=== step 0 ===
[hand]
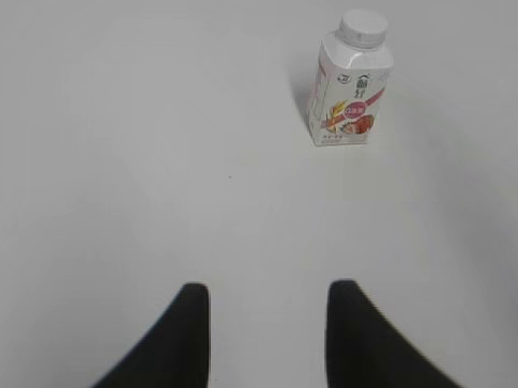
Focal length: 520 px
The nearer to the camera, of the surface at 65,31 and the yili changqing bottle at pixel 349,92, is the yili changqing bottle at pixel 349,92.
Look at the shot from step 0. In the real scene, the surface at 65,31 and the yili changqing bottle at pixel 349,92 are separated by 33.3cm, point to point.
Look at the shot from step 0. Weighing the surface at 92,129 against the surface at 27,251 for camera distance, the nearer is the surface at 27,251.
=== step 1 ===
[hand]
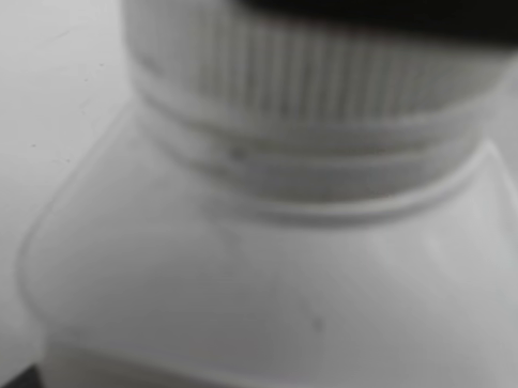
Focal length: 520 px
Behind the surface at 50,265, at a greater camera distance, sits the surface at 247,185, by 4.5cm.
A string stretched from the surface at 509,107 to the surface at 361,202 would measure 12.2cm.
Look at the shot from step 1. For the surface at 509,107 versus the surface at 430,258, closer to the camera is the surface at 430,258.
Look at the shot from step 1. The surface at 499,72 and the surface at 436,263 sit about 17.2cm from each other.
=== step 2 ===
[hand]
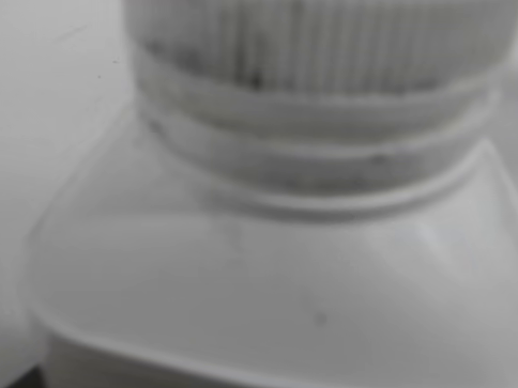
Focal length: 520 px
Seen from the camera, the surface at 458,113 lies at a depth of 27.7cm.
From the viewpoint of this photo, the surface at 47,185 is 21.4cm away.
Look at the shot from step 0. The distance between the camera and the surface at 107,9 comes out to 59.9cm.
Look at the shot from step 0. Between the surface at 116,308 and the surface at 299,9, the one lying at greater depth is the surface at 299,9.
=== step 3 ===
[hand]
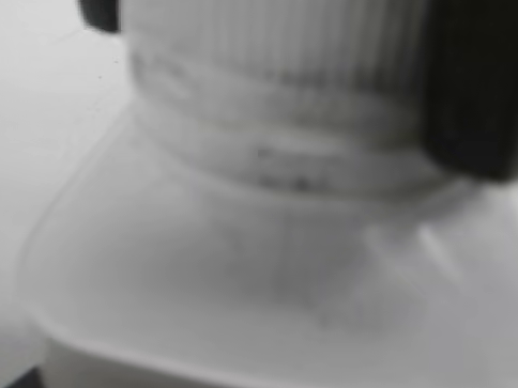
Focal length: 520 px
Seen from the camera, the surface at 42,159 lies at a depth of 22.8cm.
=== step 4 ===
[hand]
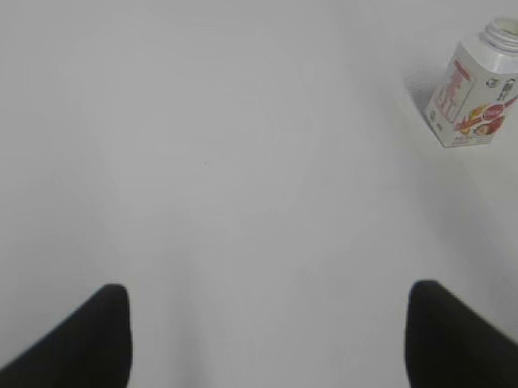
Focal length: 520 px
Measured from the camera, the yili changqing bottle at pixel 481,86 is 42.5cm away.
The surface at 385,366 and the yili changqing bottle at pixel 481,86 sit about 23.5cm from each other.
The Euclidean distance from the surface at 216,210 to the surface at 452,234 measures 18.4cm.
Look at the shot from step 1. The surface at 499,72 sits 30.5cm from the camera.
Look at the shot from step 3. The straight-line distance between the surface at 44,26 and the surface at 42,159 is 15.8cm.
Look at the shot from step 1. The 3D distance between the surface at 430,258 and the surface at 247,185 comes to 7.9cm.
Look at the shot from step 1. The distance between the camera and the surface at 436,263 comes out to 18.4cm.
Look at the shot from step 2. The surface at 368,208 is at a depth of 21.1cm.
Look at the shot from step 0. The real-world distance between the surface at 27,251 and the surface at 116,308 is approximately 8.2cm.
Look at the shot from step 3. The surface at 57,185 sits 21.5cm from the camera.
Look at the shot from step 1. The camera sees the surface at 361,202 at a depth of 21.3cm.
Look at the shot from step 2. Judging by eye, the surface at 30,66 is 29.5cm from the camera.
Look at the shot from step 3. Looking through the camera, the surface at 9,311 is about 16.6cm away.
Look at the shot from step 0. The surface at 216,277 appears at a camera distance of 38.0cm.
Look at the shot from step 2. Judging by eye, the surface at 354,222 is 20.4cm from the camera.
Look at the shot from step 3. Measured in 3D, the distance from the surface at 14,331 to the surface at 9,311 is 0.8cm.
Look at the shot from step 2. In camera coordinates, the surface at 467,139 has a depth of 25.7cm.
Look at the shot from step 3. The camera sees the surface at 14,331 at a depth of 16.0cm.
